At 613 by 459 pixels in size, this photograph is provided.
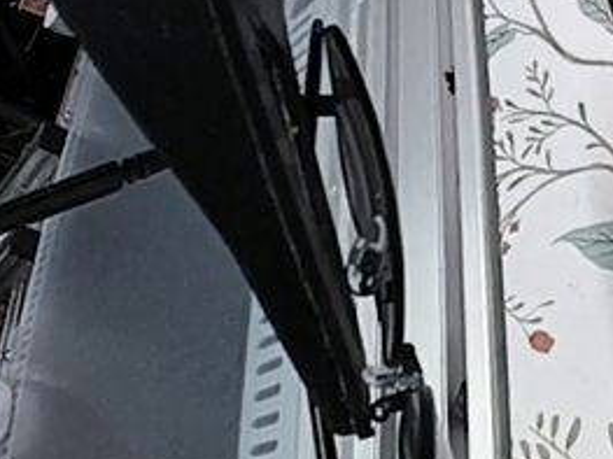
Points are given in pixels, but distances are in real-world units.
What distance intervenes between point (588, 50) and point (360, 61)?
12.1 cm

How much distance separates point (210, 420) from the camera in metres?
0.329

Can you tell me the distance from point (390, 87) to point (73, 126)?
0.487m

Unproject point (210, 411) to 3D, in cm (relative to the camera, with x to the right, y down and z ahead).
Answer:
(-4.1, 7.7, 33.1)

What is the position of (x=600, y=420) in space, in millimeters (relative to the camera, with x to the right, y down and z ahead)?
(70, 47, 181)

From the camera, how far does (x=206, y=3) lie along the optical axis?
86 mm

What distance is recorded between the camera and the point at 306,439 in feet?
0.887

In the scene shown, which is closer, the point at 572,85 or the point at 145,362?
the point at 572,85

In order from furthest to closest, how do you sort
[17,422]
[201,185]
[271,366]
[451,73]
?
[17,422], [271,366], [451,73], [201,185]

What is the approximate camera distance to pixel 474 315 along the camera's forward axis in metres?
0.228

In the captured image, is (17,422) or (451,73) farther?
(17,422)

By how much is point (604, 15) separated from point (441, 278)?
96 millimetres

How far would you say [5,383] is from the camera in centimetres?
59.9

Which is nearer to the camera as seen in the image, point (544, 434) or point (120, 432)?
point (544, 434)

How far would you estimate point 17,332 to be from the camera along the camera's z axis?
25.75 inches

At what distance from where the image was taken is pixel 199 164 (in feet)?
0.310

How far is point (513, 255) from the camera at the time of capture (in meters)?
0.224

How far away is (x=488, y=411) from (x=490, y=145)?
86 mm

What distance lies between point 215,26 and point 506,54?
19.0 centimetres

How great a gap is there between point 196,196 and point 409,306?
16.7 centimetres

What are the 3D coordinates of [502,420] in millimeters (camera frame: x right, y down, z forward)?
(52, 52, 206)

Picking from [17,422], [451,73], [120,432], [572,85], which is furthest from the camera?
[17,422]

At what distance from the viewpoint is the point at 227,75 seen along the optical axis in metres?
0.090
